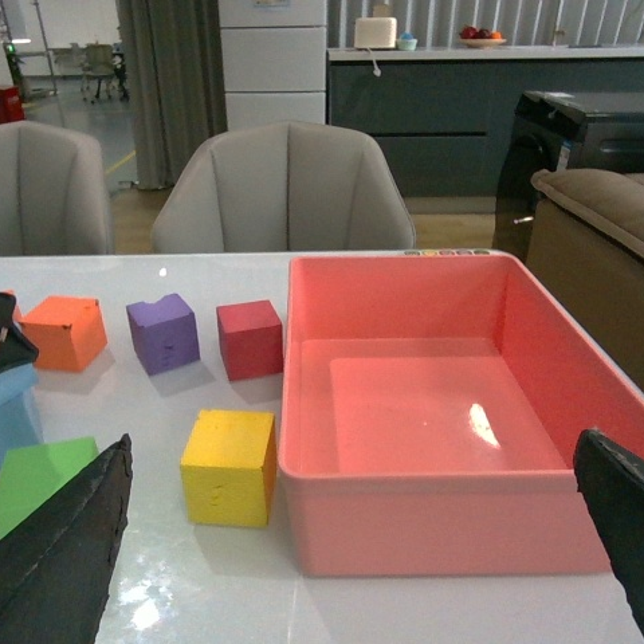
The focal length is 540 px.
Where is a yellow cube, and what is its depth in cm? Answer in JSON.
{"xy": [228, 456], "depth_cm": 38.0}
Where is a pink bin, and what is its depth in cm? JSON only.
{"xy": [443, 385], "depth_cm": 54.7}
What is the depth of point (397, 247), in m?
0.949
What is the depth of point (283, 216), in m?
1.074
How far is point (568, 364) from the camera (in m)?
0.452
